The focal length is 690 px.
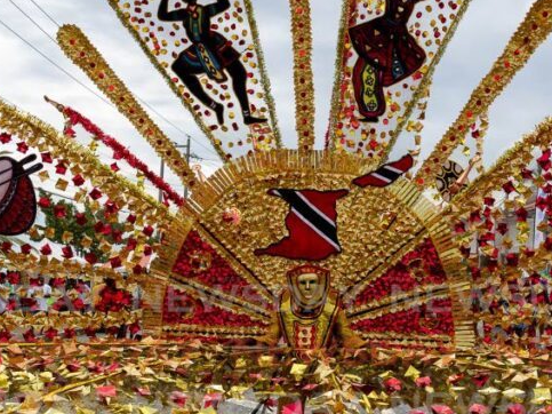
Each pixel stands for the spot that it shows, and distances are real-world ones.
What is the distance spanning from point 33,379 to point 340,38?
7.97ft

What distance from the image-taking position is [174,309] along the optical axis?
11.9 feet

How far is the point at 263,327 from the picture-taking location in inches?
144

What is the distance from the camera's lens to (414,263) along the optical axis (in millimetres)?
3570

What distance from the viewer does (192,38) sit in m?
3.86

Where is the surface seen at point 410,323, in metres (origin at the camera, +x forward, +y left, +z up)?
(3.62, -0.72, -0.62)

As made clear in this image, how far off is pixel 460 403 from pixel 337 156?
1619 mm

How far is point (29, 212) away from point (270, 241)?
1.20 m

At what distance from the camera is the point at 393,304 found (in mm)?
3607

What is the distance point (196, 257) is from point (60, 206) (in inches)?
28.6

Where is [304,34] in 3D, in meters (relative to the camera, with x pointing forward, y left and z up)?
(3.90, -0.16, 0.96)

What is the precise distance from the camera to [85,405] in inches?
92.6

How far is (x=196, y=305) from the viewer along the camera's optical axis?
3648mm

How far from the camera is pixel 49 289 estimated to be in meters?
3.52

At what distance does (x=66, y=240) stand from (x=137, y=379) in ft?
3.70

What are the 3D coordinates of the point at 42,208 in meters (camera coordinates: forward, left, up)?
(3.48, 1.17, -0.01)

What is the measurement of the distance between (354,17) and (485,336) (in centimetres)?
186

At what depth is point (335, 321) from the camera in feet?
11.3
